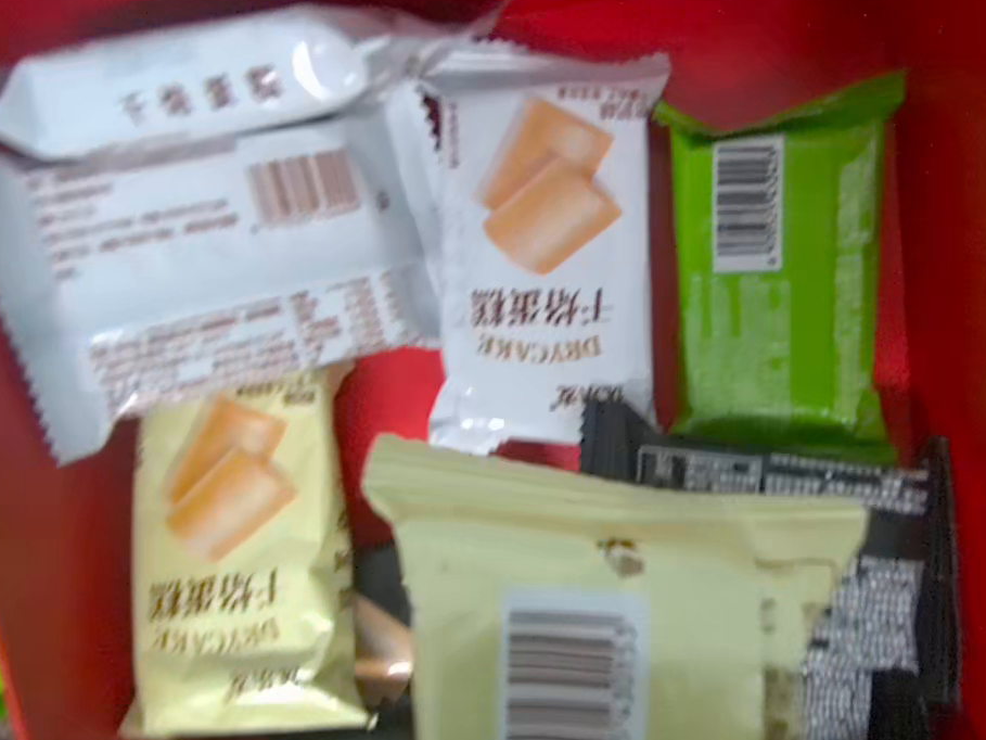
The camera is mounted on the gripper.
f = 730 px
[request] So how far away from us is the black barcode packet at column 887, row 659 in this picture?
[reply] 15.4 cm.
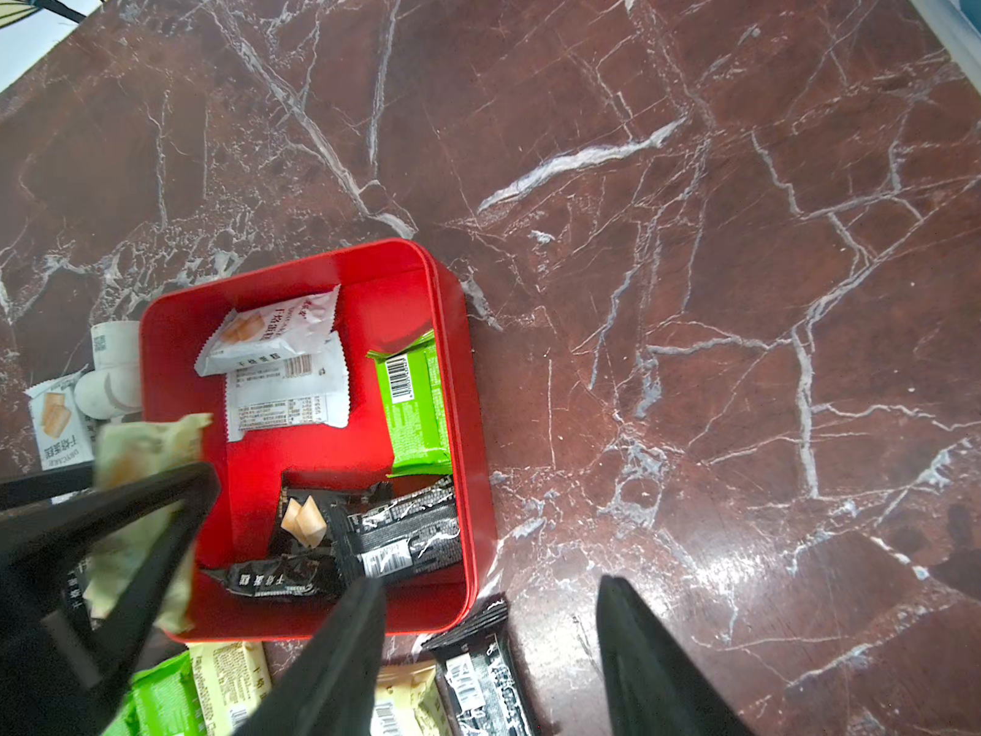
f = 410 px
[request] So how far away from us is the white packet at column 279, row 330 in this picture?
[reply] 25.6 cm.
